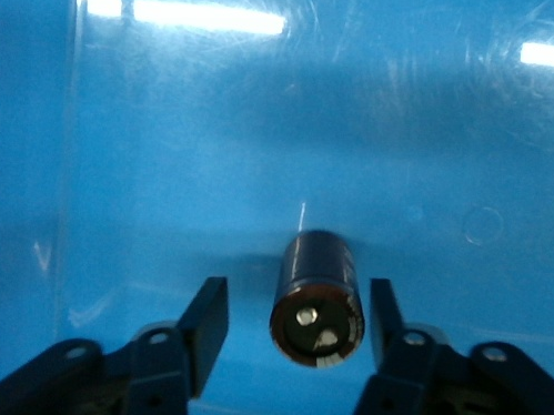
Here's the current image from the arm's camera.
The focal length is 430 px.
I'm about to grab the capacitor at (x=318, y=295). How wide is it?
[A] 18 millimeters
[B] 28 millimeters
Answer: B
